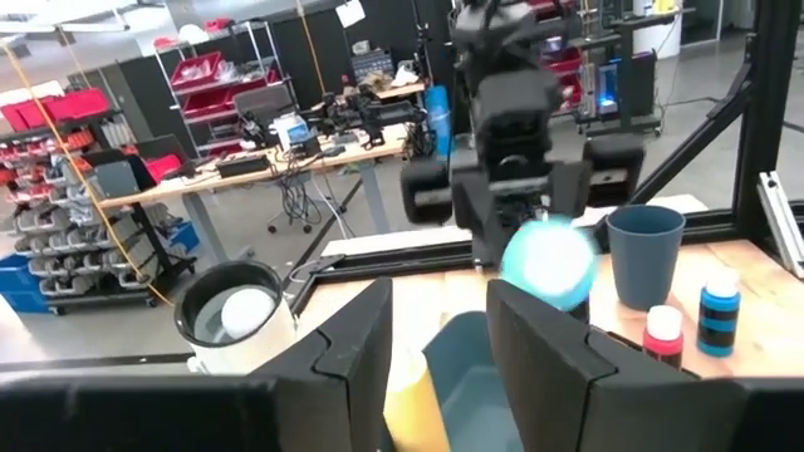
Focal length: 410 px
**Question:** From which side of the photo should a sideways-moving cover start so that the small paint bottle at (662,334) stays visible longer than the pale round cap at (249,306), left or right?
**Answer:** Left.

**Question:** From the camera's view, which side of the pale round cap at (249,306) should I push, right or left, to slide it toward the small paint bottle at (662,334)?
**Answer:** Left.

